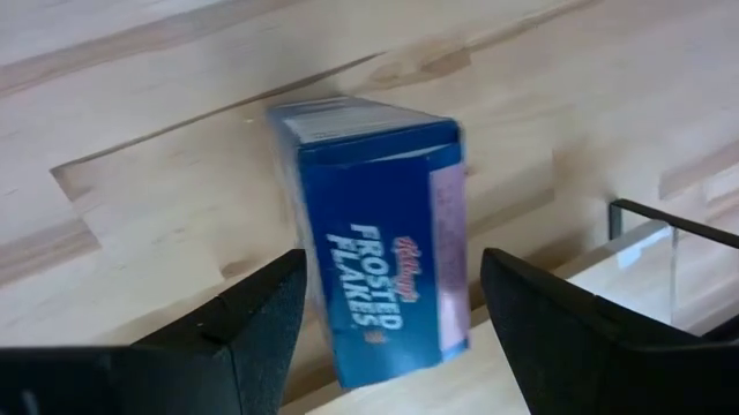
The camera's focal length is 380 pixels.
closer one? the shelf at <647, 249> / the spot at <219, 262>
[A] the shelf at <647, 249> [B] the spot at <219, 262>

[B] the spot at <219, 262>

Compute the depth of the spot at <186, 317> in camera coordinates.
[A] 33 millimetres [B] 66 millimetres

[B] 66 millimetres

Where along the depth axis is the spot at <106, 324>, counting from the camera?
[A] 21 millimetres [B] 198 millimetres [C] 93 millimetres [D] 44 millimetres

[B] 198 millimetres

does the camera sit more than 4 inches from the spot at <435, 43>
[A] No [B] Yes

[B] Yes

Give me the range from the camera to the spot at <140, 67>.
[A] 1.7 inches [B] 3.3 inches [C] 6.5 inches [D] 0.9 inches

[C] 6.5 inches

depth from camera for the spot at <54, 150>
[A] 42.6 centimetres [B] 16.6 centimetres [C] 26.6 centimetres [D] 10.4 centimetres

[B] 16.6 centimetres

